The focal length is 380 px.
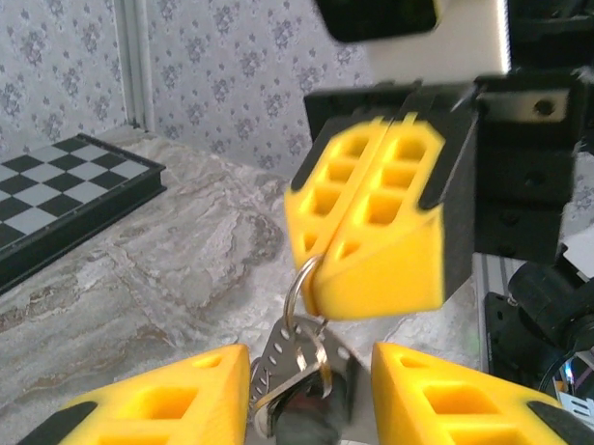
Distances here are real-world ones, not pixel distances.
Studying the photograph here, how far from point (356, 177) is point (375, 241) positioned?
2.5 centimetres

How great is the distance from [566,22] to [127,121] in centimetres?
83.8

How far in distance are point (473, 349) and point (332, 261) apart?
0.434 m

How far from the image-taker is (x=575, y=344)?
1.155ft

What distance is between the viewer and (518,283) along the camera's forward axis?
0.398 m

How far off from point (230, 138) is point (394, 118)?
71.9 cm

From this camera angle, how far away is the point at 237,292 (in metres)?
0.472

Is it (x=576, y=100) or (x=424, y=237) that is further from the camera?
(x=576, y=100)

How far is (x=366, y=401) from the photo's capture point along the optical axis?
0.327 ft

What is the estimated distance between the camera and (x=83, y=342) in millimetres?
388

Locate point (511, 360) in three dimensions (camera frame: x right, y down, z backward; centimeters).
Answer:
(24.7, 15.9, -42.7)

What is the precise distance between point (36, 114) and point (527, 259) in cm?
73.6

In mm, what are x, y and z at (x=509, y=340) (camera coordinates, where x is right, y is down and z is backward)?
(245, 136, -428)

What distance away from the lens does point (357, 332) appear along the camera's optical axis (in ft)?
1.476

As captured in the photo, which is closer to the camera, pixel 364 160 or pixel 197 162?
pixel 364 160

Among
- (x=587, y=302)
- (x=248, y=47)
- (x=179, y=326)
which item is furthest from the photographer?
(x=248, y=47)

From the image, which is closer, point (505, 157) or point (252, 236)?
point (505, 157)

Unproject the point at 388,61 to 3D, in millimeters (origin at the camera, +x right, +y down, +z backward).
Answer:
(36, -63, -147)

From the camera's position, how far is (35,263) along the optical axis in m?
0.447

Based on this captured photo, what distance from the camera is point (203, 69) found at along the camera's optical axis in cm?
74.9

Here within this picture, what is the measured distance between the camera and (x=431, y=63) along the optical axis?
0.141m

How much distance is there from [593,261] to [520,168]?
302mm

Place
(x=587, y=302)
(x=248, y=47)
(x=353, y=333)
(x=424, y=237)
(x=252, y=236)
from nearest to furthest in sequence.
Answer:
(x=424, y=237) < (x=587, y=302) < (x=353, y=333) < (x=252, y=236) < (x=248, y=47)
